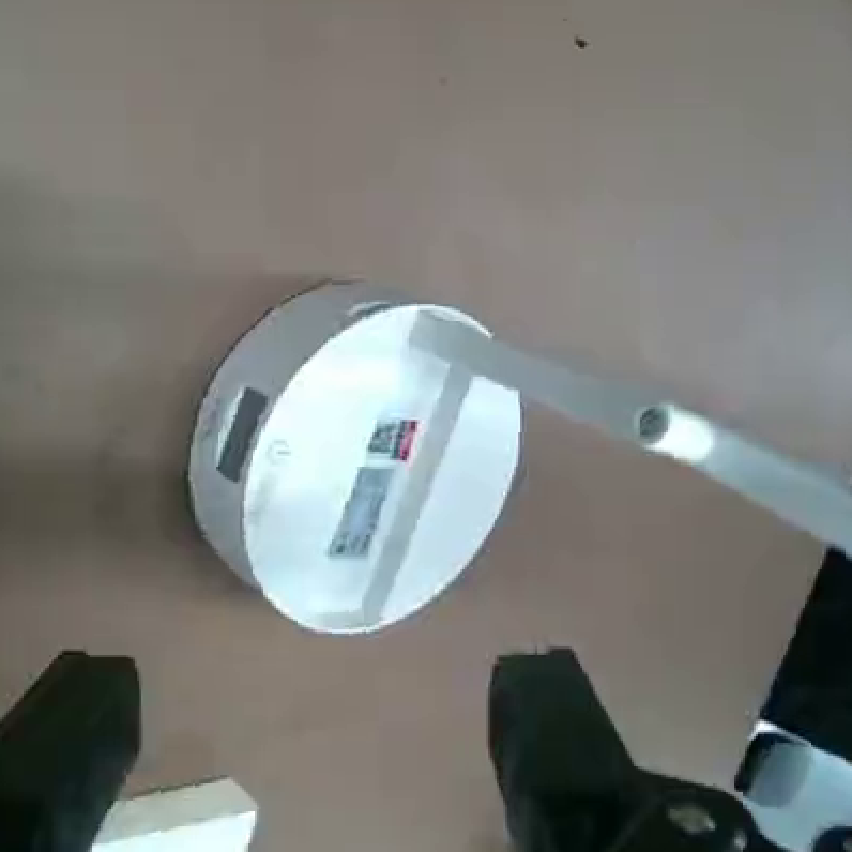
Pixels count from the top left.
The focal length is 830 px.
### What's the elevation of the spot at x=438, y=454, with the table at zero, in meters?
0.033

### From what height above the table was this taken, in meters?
0.233

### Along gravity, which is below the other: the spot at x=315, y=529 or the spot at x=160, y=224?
spot at x=160, y=224

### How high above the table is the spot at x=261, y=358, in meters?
0.017

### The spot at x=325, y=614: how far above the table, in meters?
0.033

